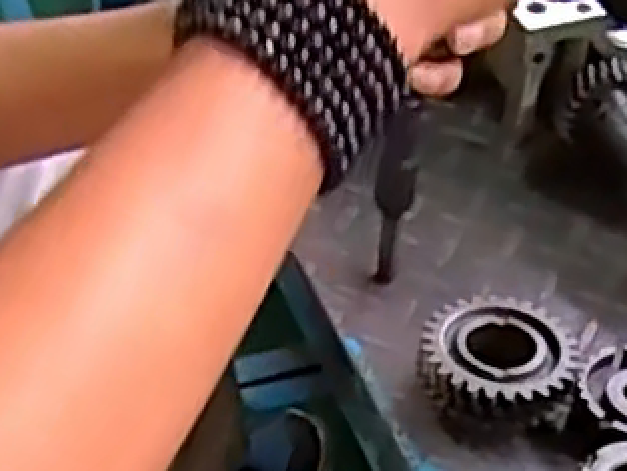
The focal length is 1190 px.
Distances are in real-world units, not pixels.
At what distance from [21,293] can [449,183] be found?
0.43m

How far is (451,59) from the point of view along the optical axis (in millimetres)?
491

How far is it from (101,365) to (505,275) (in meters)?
0.35

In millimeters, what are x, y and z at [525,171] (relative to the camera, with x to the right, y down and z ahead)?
(119, -36, 669)

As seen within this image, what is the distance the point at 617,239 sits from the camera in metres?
0.62

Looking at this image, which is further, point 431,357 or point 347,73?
point 431,357

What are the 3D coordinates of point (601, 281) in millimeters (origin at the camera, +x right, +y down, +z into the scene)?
(145, 23, 594)

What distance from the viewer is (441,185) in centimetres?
66.9

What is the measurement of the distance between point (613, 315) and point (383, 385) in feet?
0.41

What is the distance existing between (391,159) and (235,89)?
24.9cm

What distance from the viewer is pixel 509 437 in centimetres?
49.8

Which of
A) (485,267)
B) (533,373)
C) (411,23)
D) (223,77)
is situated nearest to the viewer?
(223,77)

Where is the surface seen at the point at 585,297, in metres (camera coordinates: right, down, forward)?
(0.134, 0.031, 0.582)

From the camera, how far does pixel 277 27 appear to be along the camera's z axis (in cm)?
31.1

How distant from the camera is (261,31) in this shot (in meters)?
0.31

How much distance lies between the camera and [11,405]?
10.14 inches

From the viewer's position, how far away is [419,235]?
62.1 centimetres

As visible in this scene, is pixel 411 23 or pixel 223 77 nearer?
pixel 223 77

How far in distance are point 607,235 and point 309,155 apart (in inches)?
13.62

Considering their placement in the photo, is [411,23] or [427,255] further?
[427,255]

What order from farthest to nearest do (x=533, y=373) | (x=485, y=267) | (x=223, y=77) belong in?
(x=485, y=267), (x=533, y=373), (x=223, y=77)

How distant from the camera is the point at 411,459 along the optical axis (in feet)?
1.60

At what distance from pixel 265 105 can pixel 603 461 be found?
22.2 centimetres
